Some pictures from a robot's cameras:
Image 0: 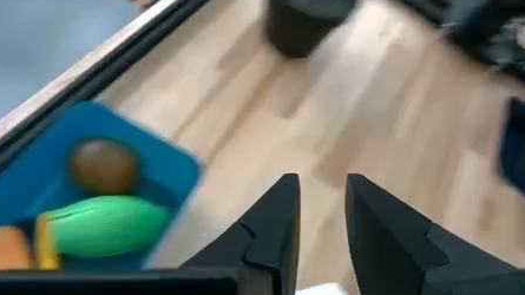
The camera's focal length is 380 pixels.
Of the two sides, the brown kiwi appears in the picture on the left.
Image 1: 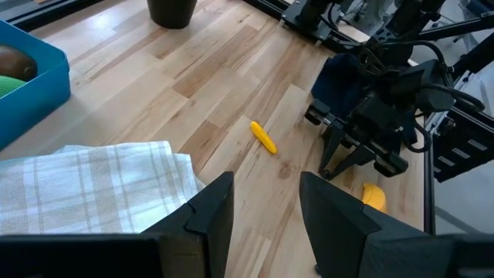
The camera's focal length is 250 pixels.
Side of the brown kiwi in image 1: left.
